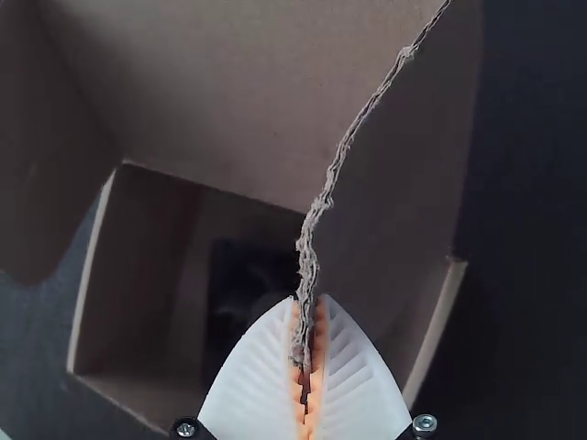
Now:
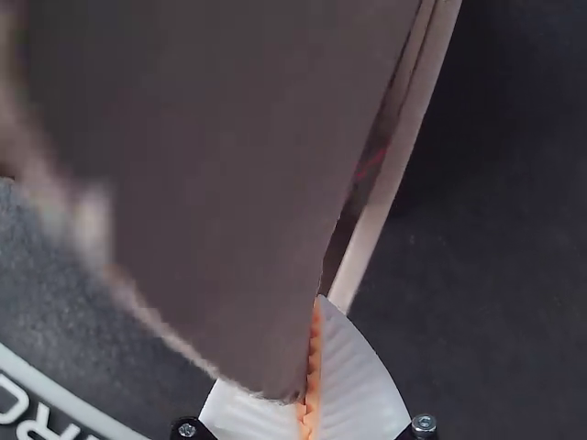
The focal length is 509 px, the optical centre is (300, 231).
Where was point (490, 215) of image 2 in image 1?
out of view
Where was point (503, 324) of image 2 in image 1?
out of view
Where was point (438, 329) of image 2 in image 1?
out of view
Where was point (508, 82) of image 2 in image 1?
[488, 356]
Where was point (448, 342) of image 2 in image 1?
out of view
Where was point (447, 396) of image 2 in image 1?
out of view
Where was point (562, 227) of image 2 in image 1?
out of view
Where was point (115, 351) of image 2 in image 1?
out of view
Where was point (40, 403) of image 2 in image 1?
out of view
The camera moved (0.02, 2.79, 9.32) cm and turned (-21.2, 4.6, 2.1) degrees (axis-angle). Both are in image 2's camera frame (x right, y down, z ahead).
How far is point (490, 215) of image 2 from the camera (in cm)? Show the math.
Same point in image 1: out of view, so can't triangulate
Estimated depth: about 19.9 cm
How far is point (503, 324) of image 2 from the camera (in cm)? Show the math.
Same point in image 1: out of view, so can't triangulate
Estimated depth: about 21.2 cm
